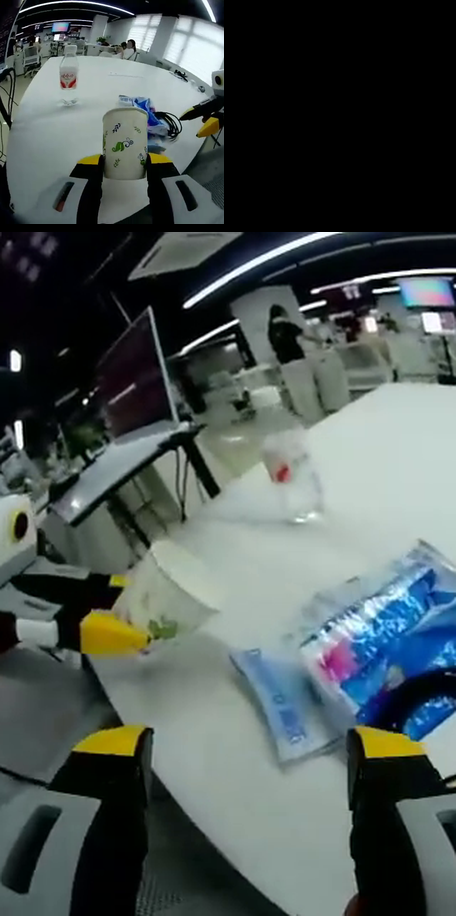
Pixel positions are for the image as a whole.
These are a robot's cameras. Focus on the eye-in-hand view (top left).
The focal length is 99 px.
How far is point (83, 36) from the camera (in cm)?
444.8
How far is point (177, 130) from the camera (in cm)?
30.5
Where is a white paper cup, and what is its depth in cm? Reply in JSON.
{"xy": [125, 144], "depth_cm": 9.8}
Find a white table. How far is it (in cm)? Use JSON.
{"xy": [56, 135], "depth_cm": 18.8}
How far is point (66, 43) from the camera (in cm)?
213.8
